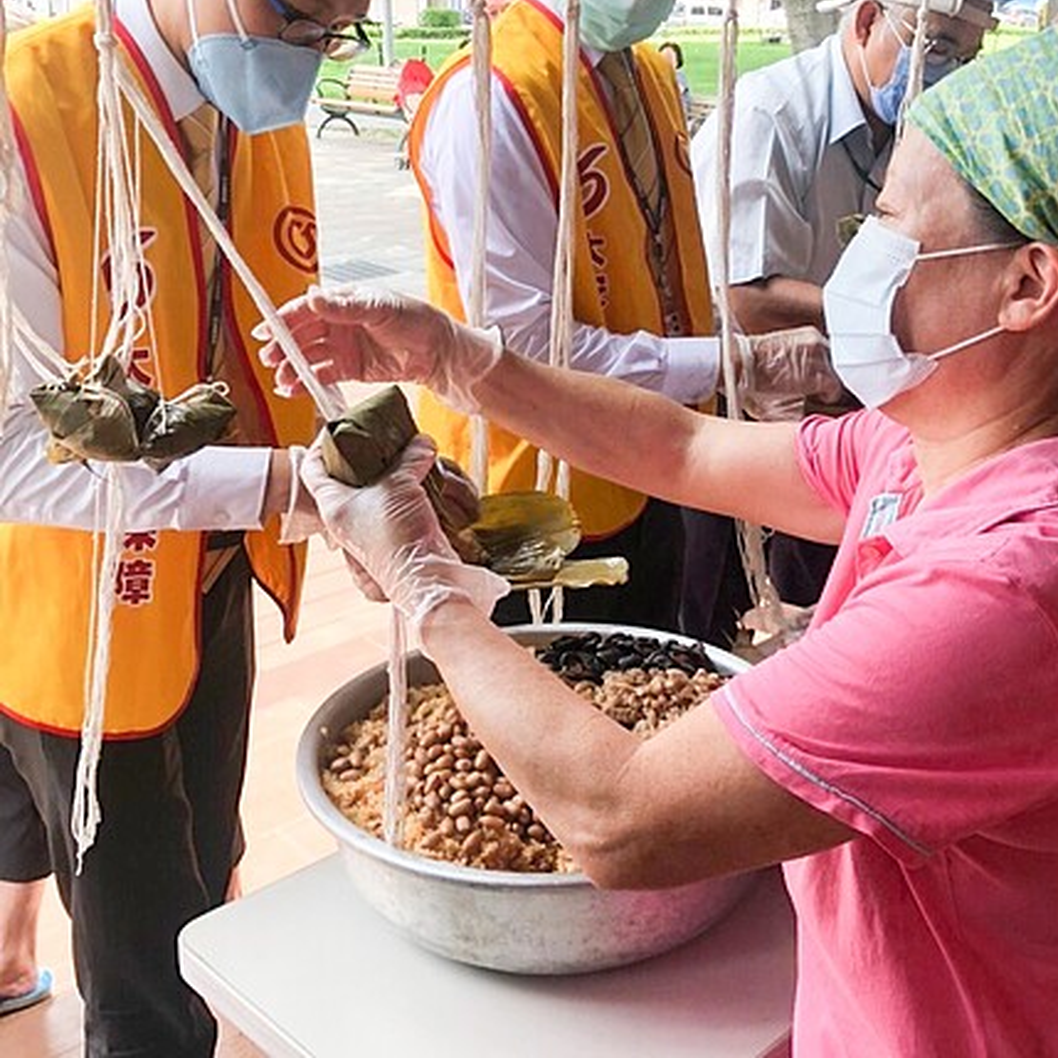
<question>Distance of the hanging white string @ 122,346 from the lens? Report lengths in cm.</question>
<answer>155.3</answer>
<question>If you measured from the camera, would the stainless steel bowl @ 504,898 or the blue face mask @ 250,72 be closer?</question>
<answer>stainless steel bowl</answer>
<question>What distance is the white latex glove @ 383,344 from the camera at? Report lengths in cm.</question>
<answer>179.5</answer>
